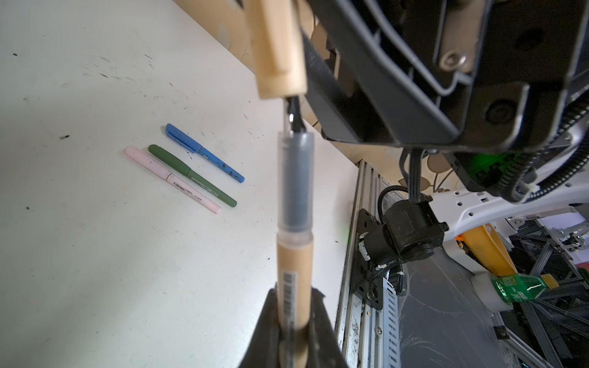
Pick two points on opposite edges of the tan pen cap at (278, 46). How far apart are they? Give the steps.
True size ≈ 1.2 cm
Edge pixels: (252, 51), (302, 42)
Size in pixels = √((302 - 252)² + (51 - 42)²) = 51 px
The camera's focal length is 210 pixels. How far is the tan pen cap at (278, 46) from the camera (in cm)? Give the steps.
Distance from the camera = focal length × true size / size in pixels = 210 × 1.2 / 51 = 4.9 cm
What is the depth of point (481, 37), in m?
0.068
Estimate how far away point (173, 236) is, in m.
0.249
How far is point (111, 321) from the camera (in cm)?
18.5
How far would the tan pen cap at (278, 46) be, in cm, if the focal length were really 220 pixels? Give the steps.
Distance from the camera = focal length × true size / size in pixels = 220 × 1.2 / 51 = 5.2 cm
